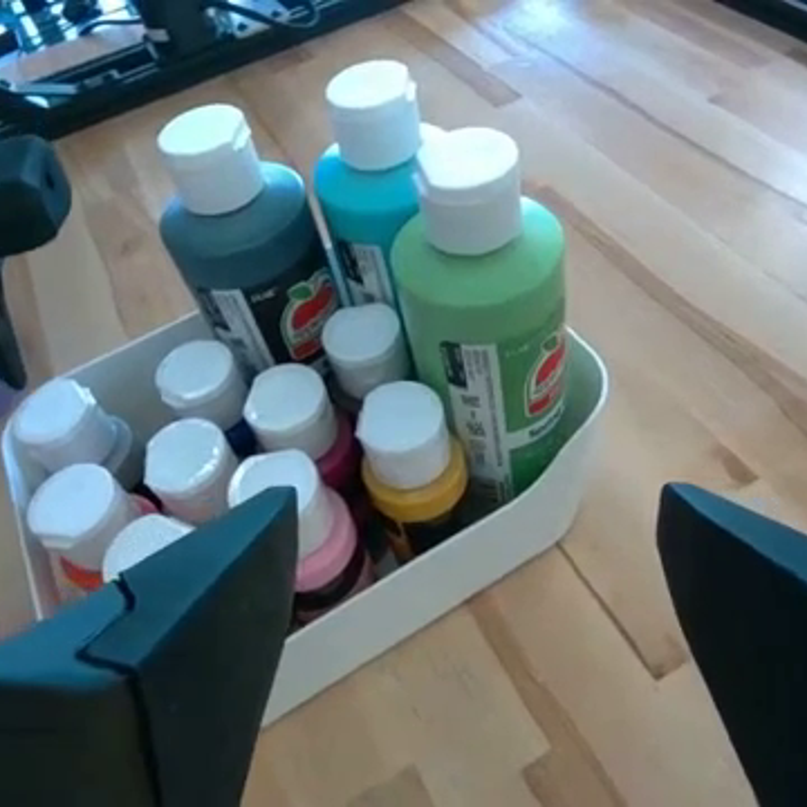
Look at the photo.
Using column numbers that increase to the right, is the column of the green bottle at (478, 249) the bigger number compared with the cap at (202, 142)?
yes
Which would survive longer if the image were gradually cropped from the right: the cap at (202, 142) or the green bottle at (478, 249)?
the cap
